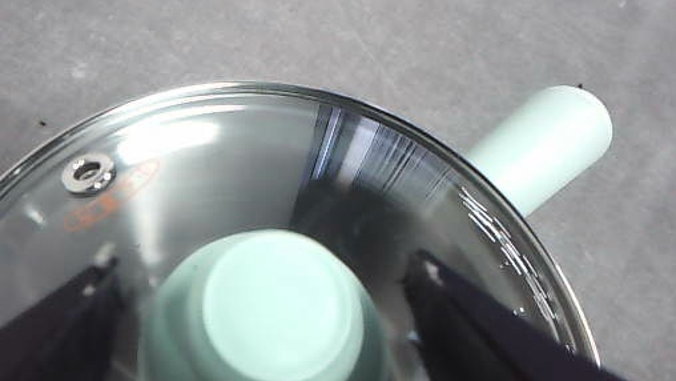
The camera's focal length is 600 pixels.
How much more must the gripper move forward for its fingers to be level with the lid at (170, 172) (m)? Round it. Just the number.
0.05
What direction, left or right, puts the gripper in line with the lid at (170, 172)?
left
